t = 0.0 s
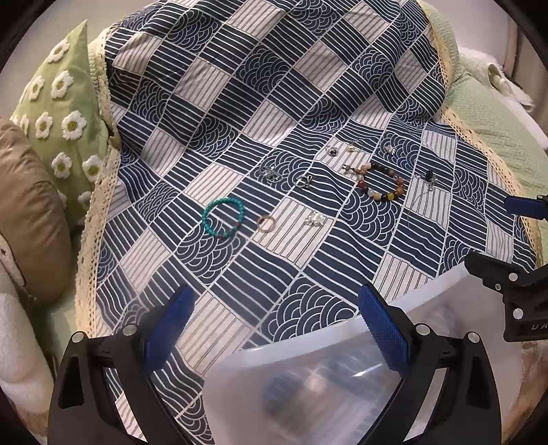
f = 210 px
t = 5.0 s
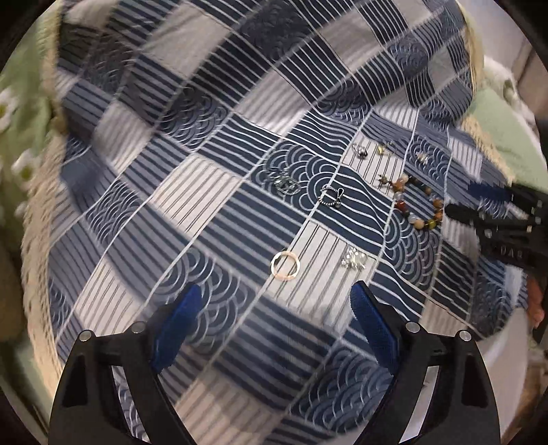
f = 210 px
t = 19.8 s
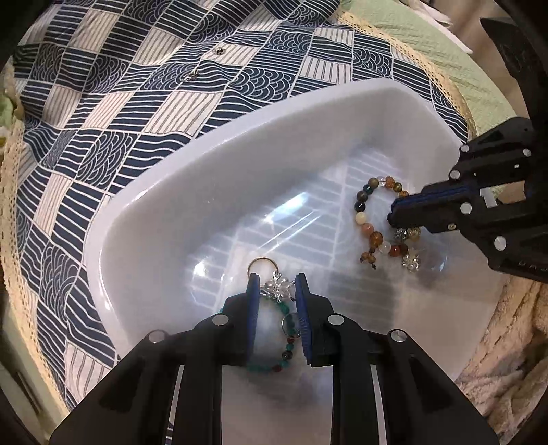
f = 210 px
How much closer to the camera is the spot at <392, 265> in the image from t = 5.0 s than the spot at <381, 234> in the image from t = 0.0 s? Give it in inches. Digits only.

2.2

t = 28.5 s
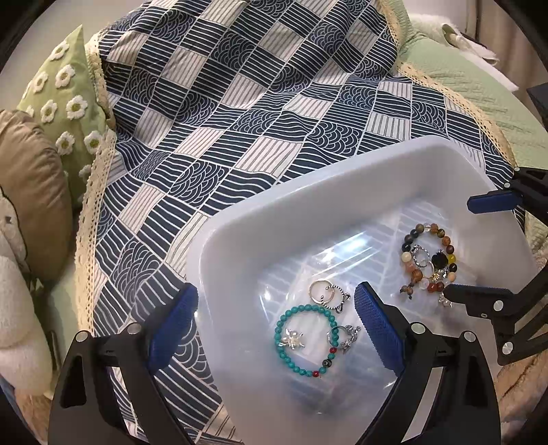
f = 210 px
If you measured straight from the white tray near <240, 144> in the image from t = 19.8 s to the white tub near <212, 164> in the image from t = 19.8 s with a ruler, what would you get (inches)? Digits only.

0.7

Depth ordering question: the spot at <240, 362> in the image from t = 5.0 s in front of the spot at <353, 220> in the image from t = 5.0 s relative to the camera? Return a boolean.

True

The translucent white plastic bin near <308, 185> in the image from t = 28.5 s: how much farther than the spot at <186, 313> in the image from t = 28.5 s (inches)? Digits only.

2.1

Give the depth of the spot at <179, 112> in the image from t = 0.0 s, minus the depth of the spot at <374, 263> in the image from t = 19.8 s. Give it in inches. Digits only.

5.5

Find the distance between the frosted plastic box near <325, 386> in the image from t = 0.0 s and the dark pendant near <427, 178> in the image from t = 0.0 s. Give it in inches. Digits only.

12.3

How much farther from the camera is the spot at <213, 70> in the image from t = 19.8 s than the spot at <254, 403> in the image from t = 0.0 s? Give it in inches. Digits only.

2.7

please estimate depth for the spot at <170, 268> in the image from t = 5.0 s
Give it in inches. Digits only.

6.3

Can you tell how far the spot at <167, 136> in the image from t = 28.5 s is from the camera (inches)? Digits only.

14.5

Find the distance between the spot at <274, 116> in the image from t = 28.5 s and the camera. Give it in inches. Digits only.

12.9

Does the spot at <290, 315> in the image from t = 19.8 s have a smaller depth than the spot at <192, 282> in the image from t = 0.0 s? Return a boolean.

True

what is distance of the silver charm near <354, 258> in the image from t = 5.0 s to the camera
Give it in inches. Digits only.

6.7

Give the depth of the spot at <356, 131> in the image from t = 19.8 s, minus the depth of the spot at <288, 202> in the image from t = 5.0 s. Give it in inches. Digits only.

-1.3

